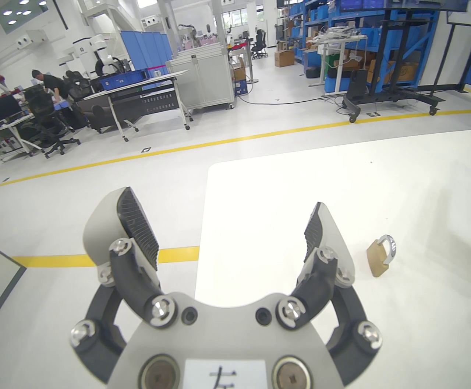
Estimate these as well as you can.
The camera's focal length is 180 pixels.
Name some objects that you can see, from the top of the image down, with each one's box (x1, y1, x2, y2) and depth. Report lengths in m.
- blue plastic bin: [317, 5, 329, 20], 3.346 m
- black monitor stand: [343, 10, 445, 123], 2.010 m
- blue plastic bin: [291, 27, 301, 37], 5.242 m
- black office chair: [251, 29, 268, 59], 6.583 m
- cardboard box: [275, 50, 295, 67], 5.216 m
- cardboard box: [232, 57, 246, 81], 3.378 m
- cardboard box: [334, 59, 361, 71], 2.451 m
- cardboard box: [367, 60, 418, 83], 2.171 m
- blue plastic bin: [100, 69, 149, 90], 2.305 m
- white folding table: [84, 70, 193, 142], 2.535 m
- blue plastic bin: [325, 76, 350, 92], 2.755 m
- blue plastic bin: [234, 80, 248, 96], 3.575 m
- black office chair: [24, 87, 81, 158], 2.936 m
- brass padlock: [366, 235, 396, 277], 0.236 m

